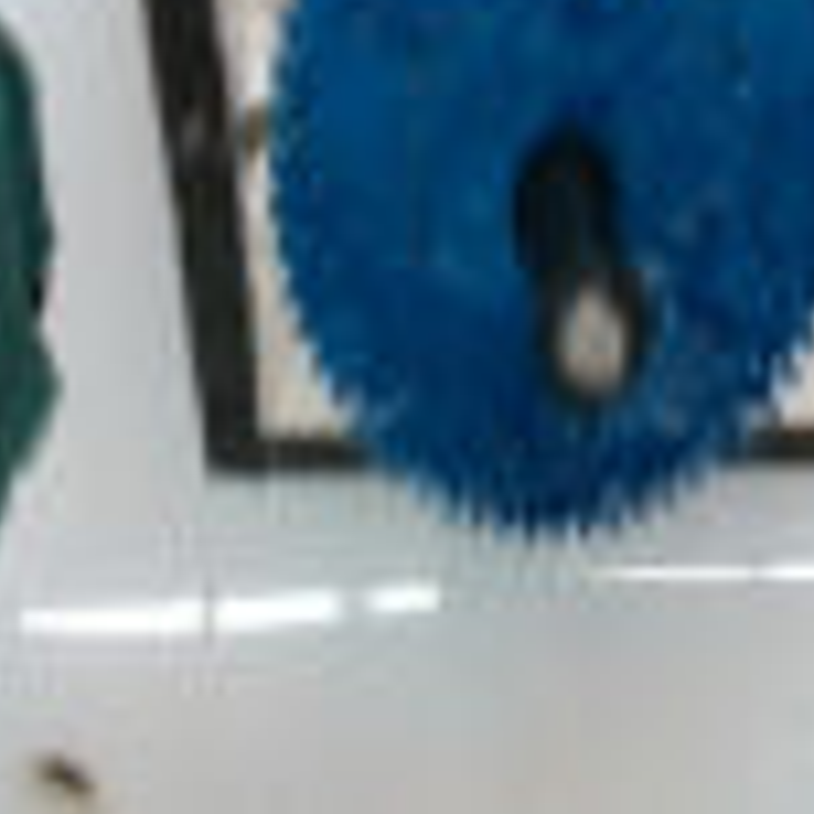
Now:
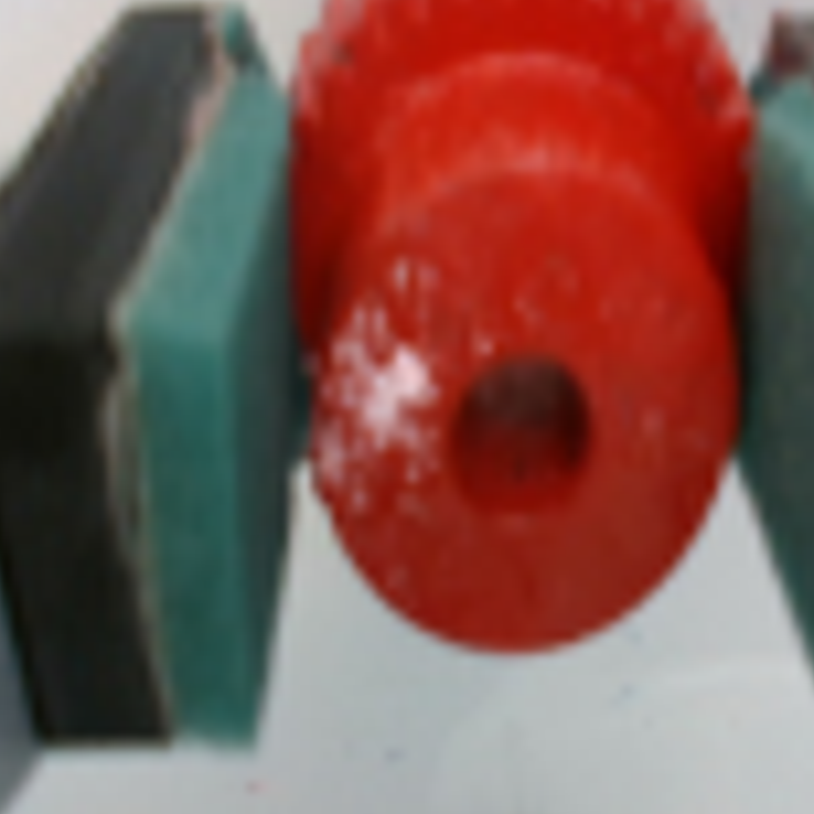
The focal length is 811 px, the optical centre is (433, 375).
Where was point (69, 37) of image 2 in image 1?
out of view
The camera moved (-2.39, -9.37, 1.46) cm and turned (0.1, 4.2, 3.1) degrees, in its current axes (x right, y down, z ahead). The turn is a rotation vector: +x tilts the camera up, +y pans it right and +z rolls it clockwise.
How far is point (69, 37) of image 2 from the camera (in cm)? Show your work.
In image 1: out of view, so can't triangulate
Depth ≈ 26.9 cm
